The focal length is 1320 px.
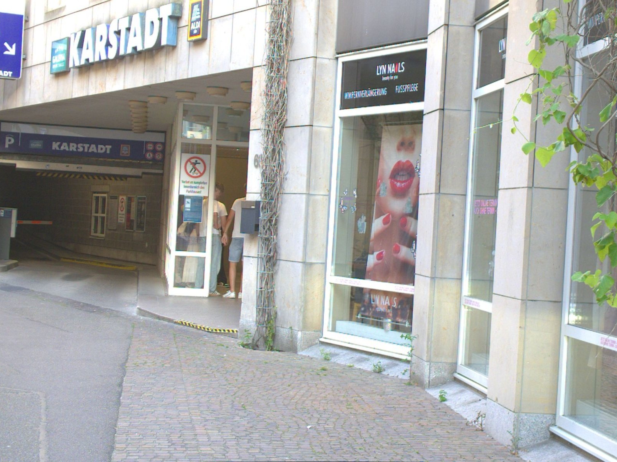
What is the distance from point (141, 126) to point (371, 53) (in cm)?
1438

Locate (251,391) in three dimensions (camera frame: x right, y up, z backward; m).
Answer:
(-0.49, -1.37, -11.32)

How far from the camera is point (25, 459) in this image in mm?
8163

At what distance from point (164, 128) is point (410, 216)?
590 inches

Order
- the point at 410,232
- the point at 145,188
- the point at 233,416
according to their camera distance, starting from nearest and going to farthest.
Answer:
the point at 233,416 → the point at 410,232 → the point at 145,188

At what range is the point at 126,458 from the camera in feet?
26.9

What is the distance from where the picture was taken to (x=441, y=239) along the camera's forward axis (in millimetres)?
11693

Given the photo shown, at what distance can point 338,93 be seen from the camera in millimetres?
14474

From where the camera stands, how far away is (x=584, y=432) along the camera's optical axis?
8329 mm

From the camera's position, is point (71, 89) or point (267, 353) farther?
point (71, 89)

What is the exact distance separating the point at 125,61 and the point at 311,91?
615cm

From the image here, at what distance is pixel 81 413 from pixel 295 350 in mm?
4913

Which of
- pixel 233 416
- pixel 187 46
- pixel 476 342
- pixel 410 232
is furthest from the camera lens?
pixel 187 46

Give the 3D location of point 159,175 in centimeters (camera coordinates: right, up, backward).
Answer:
(-363, 134, -3217)

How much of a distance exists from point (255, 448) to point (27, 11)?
16847 mm

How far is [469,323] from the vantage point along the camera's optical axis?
11.7 m

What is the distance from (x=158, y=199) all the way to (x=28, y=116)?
5.94m

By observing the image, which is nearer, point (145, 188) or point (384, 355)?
point (384, 355)

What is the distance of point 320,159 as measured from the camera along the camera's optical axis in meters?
14.4

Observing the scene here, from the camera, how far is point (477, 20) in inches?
459

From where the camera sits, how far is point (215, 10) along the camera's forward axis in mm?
16870

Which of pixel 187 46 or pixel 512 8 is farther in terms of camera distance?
pixel 187 46

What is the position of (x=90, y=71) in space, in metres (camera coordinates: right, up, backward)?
(-3.54, 2.58, -21.43)
